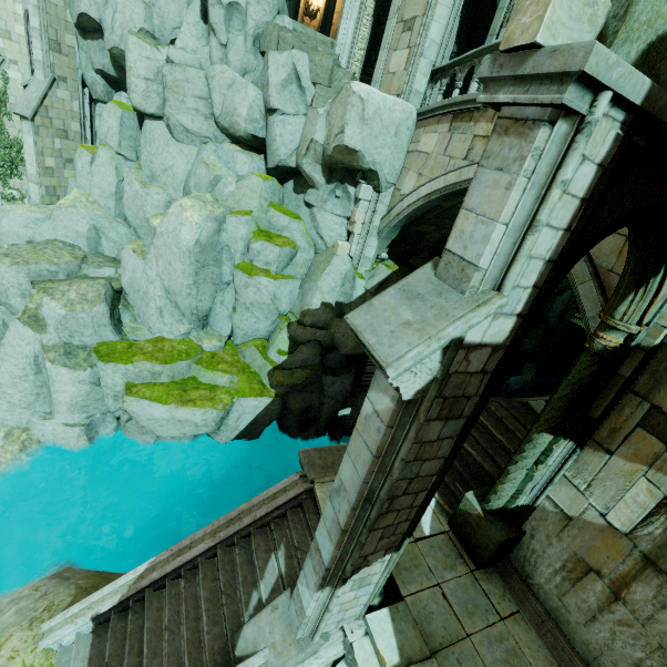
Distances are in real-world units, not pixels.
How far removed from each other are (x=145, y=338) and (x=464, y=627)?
13.0 meters

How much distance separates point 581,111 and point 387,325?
6.55 ft

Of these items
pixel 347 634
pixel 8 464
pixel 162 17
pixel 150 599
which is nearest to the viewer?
pixel 347 634

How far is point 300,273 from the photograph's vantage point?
1446cm

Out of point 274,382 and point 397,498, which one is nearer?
point 397,498

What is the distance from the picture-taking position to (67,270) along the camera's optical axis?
563 inches

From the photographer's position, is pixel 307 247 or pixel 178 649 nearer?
pixel 178 649

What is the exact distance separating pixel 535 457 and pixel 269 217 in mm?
12122

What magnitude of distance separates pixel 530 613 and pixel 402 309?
21.7 feet

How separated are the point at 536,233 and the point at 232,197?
1355 cm

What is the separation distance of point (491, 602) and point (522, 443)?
2.88 meters

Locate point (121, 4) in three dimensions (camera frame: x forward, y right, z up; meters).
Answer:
(13.48, -7.99, 12.40)

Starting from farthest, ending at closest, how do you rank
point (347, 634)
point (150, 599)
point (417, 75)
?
point (417, 75), point (150, 599), point (347, 634)

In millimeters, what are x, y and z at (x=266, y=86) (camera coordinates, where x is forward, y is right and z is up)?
(12478, -2342, 8679)

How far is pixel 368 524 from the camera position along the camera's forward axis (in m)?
4.10

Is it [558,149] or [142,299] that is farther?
[142,299]

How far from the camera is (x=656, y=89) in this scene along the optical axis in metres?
2.32

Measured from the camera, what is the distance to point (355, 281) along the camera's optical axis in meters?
13.6

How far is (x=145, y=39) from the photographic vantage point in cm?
1353

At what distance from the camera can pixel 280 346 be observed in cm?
1416

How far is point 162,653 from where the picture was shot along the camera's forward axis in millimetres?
6474

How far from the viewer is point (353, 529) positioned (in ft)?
14.1

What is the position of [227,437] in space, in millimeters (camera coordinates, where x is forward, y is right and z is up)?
(14025, -4128, -4056)
